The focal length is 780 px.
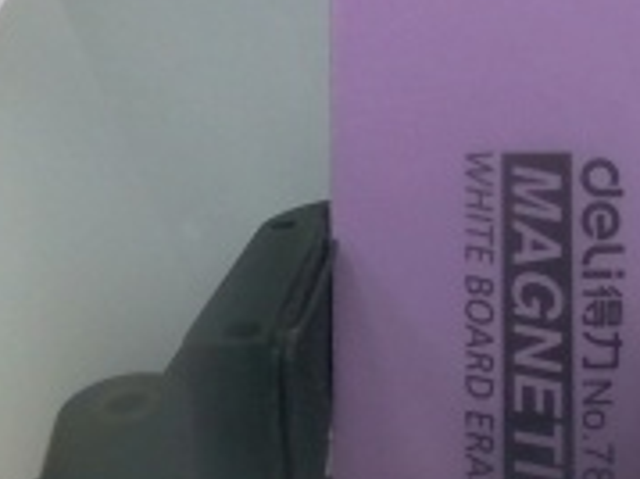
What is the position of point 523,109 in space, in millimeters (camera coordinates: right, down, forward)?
(22, -14, 80)

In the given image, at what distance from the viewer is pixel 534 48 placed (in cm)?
8.0

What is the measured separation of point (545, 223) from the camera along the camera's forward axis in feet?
0.260

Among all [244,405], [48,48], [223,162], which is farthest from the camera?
[48,48]

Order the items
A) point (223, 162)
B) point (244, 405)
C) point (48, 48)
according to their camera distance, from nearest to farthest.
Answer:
1. point (244, 405)
2. point (223, 162)
3. point (48, 48)

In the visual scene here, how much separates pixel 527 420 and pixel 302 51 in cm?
10.6

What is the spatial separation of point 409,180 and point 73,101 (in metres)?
0.161

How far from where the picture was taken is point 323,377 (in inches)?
3.15

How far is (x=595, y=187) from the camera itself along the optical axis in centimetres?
7.8

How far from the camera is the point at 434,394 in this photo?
81 millimetres

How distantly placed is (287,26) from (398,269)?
0.100m

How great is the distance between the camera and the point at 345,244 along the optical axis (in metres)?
0.084

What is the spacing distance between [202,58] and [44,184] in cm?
7.0

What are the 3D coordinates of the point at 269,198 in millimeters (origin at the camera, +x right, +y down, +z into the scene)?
(-10, -9, 169)

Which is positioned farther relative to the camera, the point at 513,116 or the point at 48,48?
the point at 48,48

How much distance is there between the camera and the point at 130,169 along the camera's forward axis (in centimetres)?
20.3

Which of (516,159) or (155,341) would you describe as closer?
(516,159)

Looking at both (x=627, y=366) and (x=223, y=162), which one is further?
(x=223, y=162)

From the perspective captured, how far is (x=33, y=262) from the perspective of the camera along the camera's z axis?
232 millimetres

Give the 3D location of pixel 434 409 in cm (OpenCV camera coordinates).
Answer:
(1.2, 1.8, 8.1)

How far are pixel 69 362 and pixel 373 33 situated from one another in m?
0.161

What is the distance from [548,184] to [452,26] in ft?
0.066

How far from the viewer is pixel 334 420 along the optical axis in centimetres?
8.4
